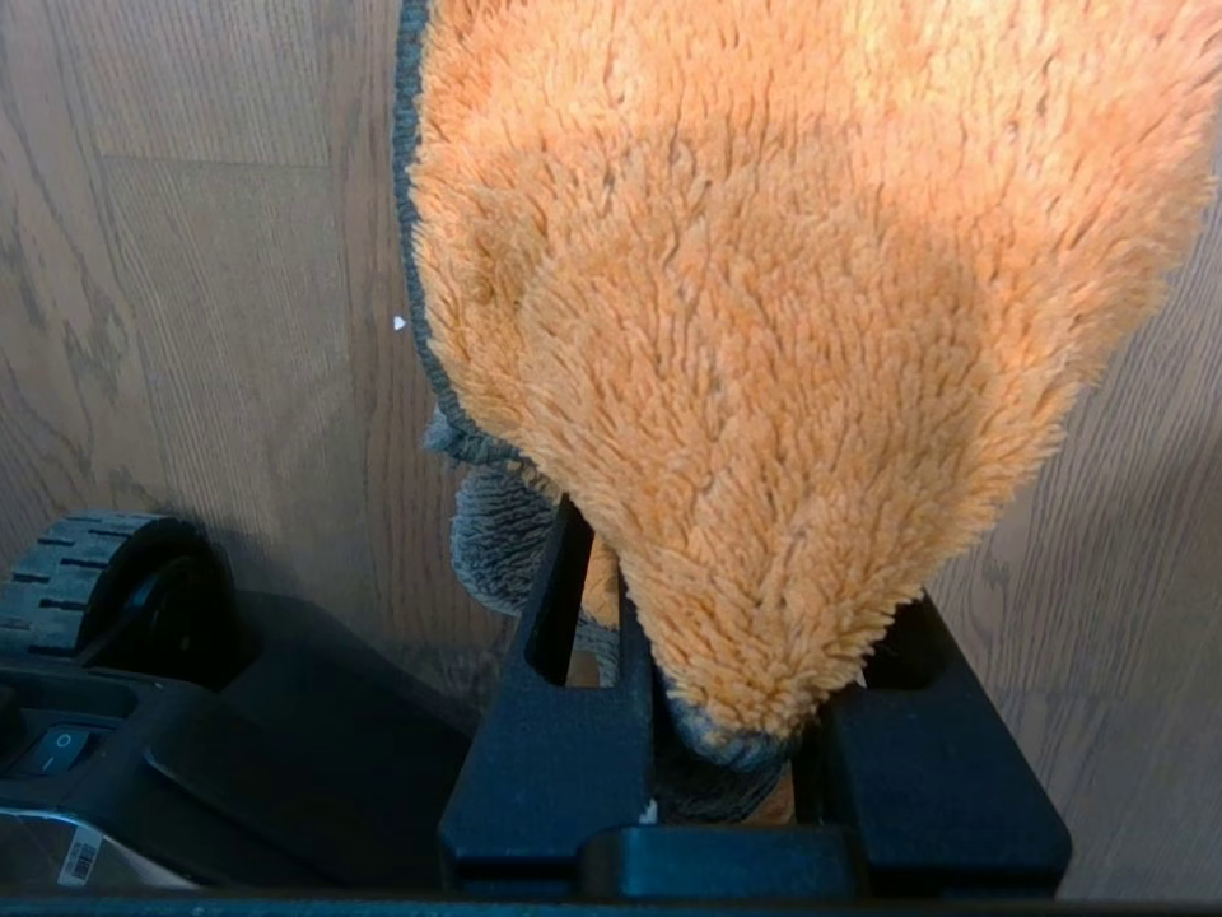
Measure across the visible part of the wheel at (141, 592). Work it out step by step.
Real size ≈ 12.8 cm
Opposite edges: (9, 576), (227, 603)
Size in pixels = √((227 − 9)² + (603 − 576)²) = 220 px
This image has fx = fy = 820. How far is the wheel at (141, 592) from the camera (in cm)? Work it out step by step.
Depth = focal length × real size ÷ size in pixels = 820 × 12.8 ÷ 220 = 47.7 cm
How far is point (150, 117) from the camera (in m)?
0.419
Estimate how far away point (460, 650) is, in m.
0.543
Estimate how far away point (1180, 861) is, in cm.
56.5
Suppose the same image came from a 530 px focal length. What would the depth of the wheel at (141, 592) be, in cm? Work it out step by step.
Depth = focal length × real size ÷ size in pixels = 530 × 12.8 ÷ 220 = 30.8 cm
